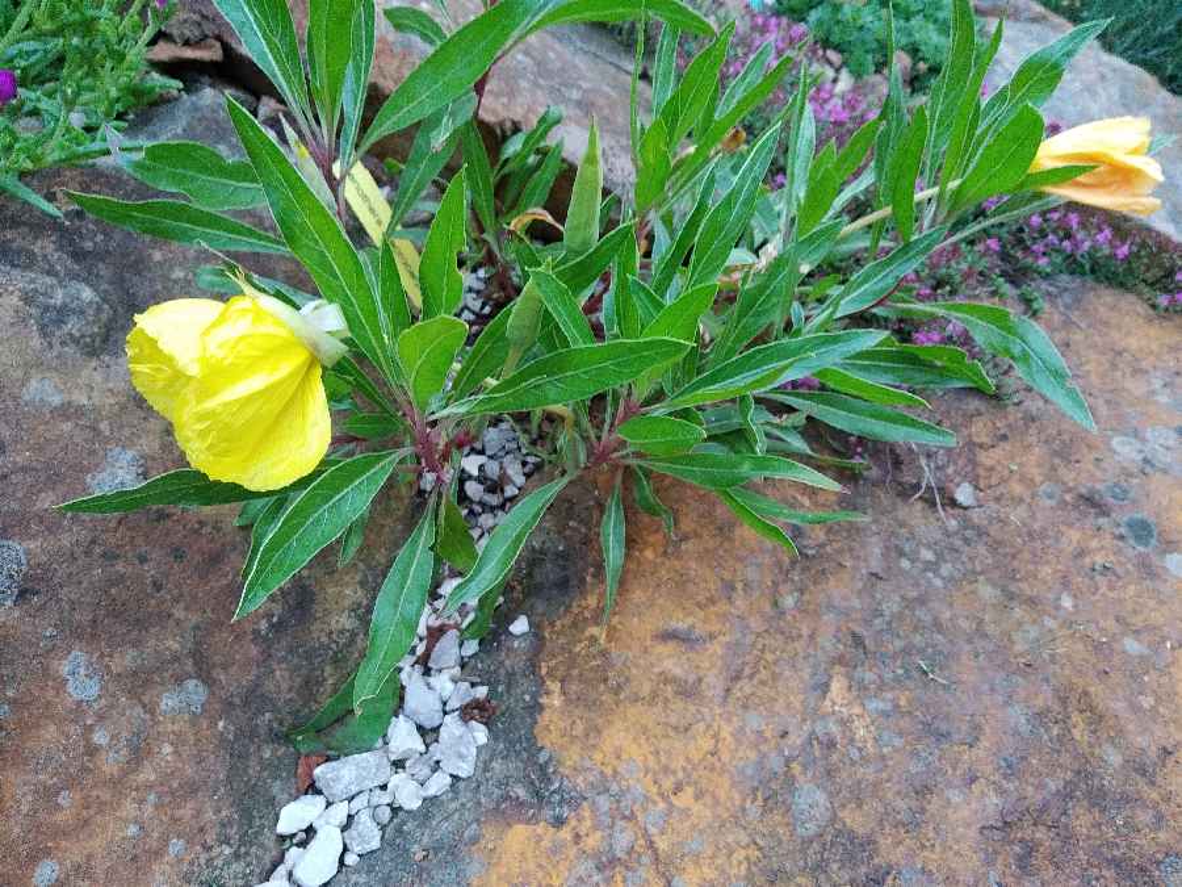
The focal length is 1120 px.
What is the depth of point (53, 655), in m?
0.451
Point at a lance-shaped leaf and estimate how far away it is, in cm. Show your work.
Pixel: (318, 241)
Edge pixels: (231, 99), (394, 377)
Size in the image = √((394 − 231)² + (377 − 99)²) = 322 px
Physical size ≈ 10.6 cm
Distance from the camera = focal length × physical size / size in the image = 1120 × 10.6 / 322 = 36.9 cm
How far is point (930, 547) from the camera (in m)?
0.544
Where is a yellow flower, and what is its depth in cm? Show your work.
Pixel: (240, 383)
Edge pixels: (138, 317), (327, 443)
Size in the image = √((327 − 138)² + (443 − 317)²) = 227 px
Physical size ≈ 7.0 cm
Distance from the camera = focal length × physical size / size in the image = 1120 × 7.0 / 227 = 34.5 cm
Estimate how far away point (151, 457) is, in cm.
50.1
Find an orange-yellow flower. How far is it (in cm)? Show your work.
Pixel: (1110, 163)
Edge pixels: (1039, 147), (1161, 180)
Size in the image = √((1161 − 1039)² + (180 − 147)²) = 126 px
Physical size ≈ 5.1 cm
Distance from the camera = focal length × physical size / size in the image = 1120 × 5.1 / 126 = 45.3 cm
